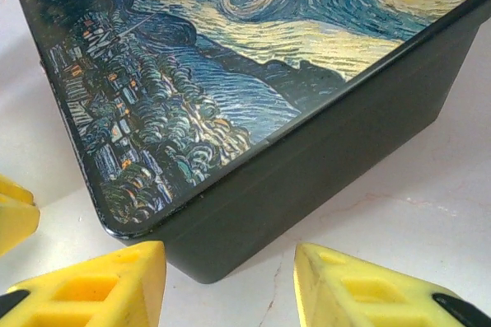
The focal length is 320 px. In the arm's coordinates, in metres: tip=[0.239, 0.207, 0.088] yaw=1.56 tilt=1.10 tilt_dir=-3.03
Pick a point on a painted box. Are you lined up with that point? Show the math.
Painted box: pixel (236, 53)
Where the gripper would land if lowered straight down: (269, 304)
Gap right in the picture: about 0.004 m
Gap up in the picture: about 0.081 m
Picture right, in the arm's axes = (cos(yaw), sin(yaw)) = (cos(1.56), sin(1.56)) = (0.011, 1.000)
Picture up, in the arm's axes = (-sin(yaw), cos(yaw)) = (-1.000, 0.011)
Move = gap right * picture right + gap up * picture up = 0.004 * (0.011, 1.000) + 0.081 * (-1.000, 0.011) = (-0.081, 0.005) m
New position = tip + move = (0.239, 0.207) + (-0.081, 0.005) = (0.158, 0.212) m
Distance to move = sqrt((-0.081)^2 + 0.005^2) = 0.081 m
Lined up (within 0.02 m)? 0.081 >= 0.02, so no
